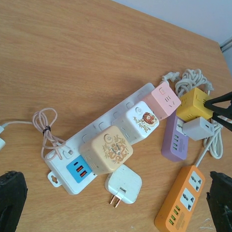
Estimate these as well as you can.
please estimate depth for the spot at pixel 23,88 345 mm
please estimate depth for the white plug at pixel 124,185 358 mm
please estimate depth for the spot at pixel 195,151 508 mm
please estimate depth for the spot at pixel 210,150 521 mm
